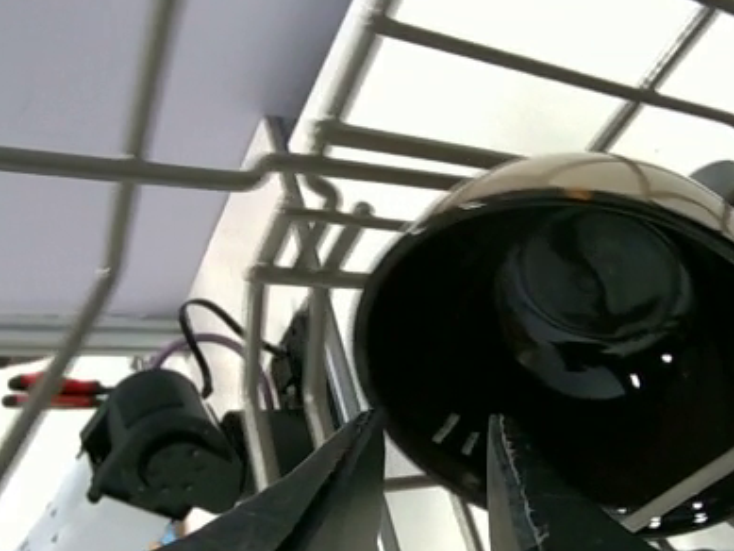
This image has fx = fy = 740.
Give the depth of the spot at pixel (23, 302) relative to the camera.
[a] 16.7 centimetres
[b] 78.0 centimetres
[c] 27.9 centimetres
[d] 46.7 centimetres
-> [b] 78.0 centimetres
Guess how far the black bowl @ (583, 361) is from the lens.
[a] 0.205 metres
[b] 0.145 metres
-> [a] 0.205 metres
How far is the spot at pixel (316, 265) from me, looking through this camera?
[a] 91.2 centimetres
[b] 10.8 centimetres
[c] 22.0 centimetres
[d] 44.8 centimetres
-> [c] 22.0 centimetres
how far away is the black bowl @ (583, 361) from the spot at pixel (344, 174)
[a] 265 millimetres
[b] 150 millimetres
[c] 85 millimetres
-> [c] 85 millimetres
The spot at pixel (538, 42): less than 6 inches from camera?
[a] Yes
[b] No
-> [b] No
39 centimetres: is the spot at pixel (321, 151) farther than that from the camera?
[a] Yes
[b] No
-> [b] No
